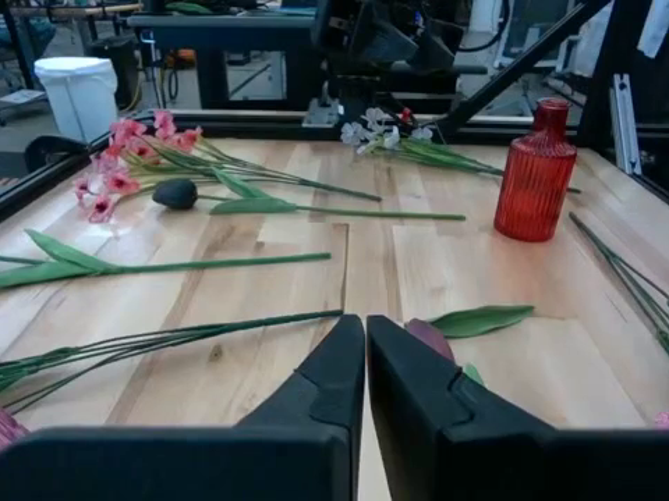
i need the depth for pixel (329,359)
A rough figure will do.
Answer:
Close to 0.08 metres.
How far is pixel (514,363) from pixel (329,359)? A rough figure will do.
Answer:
Looks like 0.25 metres.
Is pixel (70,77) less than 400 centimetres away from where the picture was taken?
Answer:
yes
